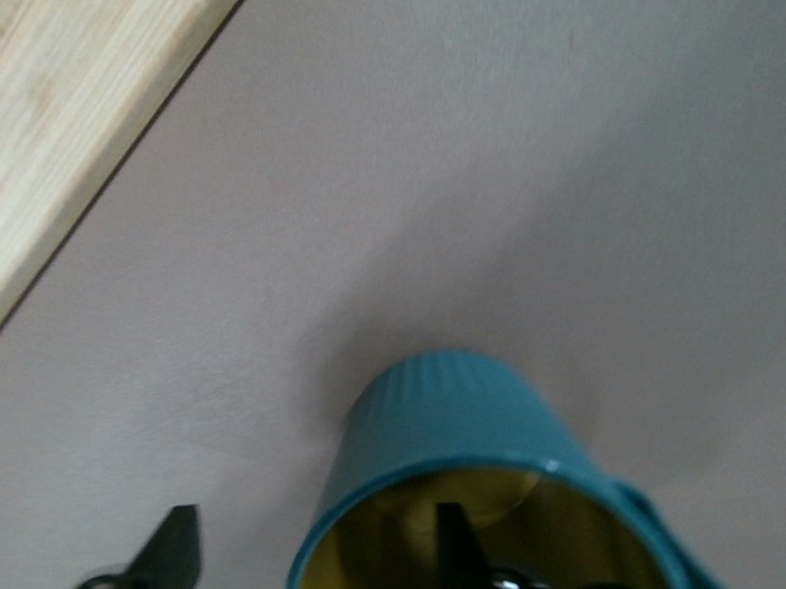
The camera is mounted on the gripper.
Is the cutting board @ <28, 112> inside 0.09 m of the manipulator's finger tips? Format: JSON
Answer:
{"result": false}
